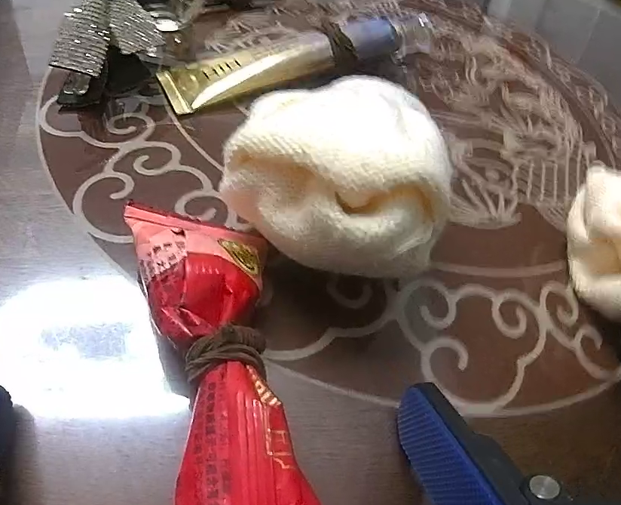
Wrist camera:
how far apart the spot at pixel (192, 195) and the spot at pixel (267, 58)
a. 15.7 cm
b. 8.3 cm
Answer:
b
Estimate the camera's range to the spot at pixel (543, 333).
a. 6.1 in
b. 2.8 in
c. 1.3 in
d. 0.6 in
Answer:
a
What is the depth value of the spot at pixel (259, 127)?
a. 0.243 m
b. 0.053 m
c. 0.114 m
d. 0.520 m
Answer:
c
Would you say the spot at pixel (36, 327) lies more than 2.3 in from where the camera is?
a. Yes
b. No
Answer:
a
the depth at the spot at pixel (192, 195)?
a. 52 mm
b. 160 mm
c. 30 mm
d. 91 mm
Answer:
b
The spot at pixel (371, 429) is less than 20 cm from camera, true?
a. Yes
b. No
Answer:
a
